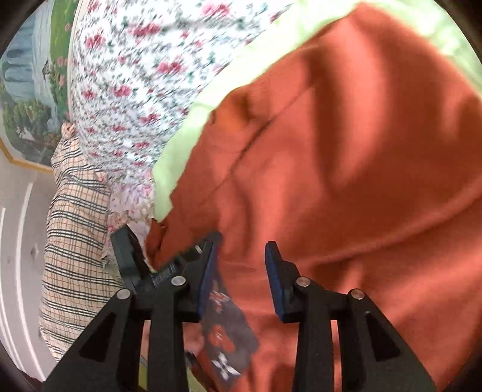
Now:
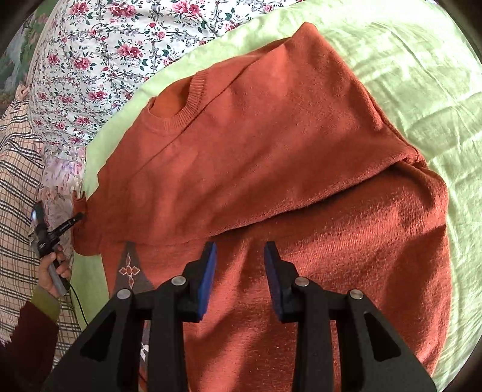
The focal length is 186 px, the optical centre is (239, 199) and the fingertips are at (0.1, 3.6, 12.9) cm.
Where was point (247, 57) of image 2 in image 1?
[305, 50]
